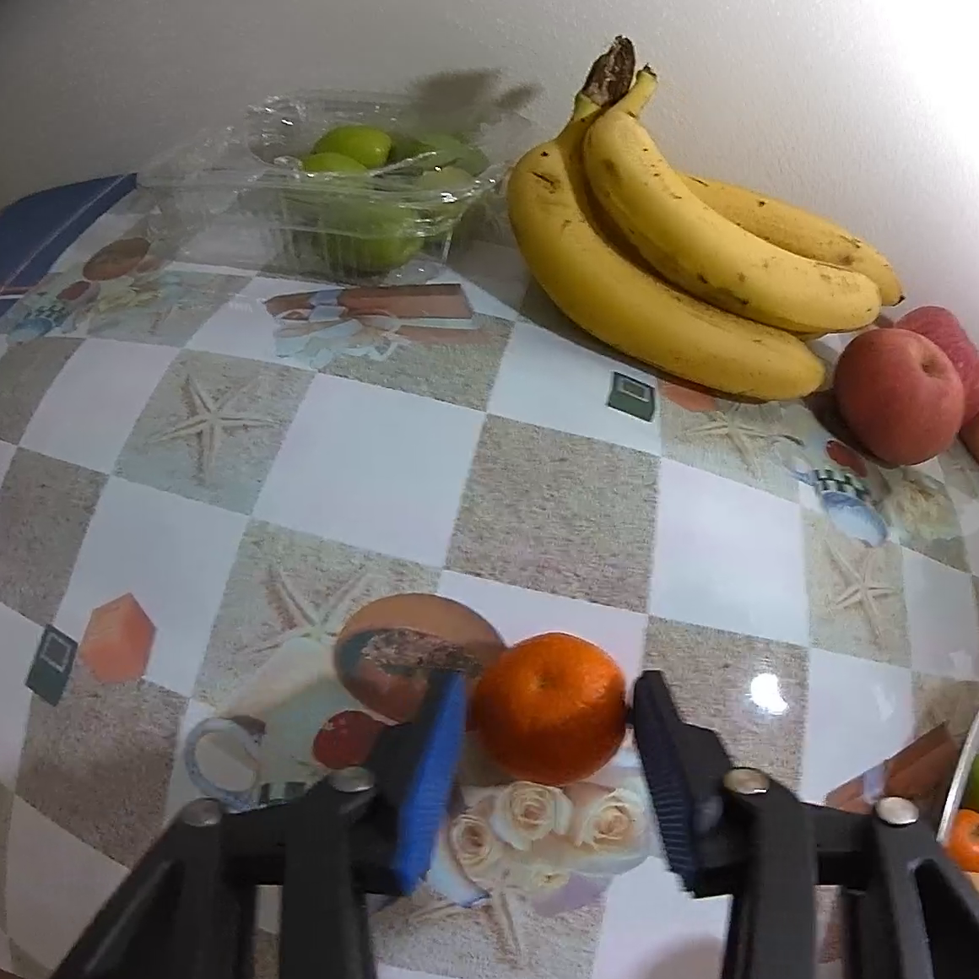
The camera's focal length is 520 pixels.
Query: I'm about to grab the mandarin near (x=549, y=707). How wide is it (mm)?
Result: roughly 39 mm
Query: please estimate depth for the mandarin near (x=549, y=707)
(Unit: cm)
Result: About 11.7 cm.
